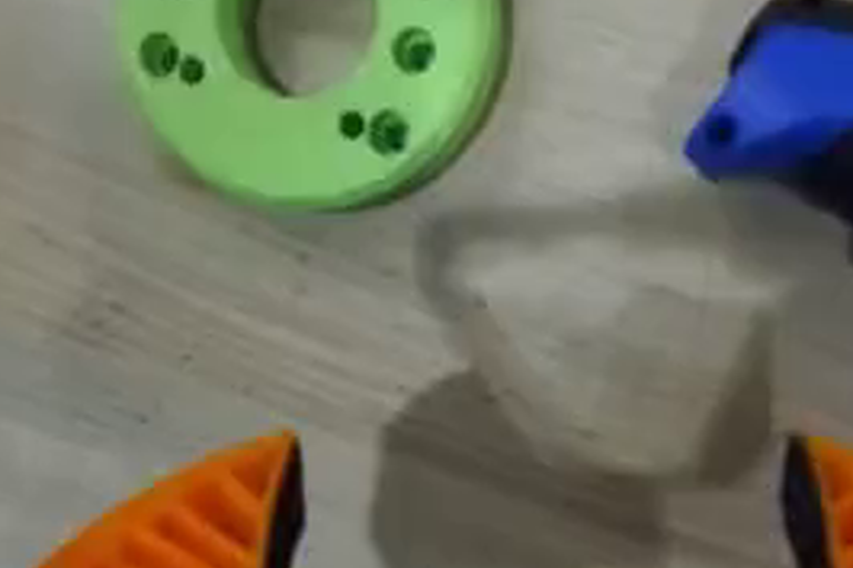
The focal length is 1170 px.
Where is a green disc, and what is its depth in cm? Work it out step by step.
Location: (331, 149)
Opposite edges: (120, 27), (505, 27)
Apparent size = 505 - 120 = 385 px
Real size ≈ 9.0 cm
Distance = focal length · real size / apparent size = 1170 · 9.0 / 385 = 27.4 cm
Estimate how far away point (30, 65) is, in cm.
29.8
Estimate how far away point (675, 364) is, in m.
0.285
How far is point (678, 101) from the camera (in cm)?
27.8
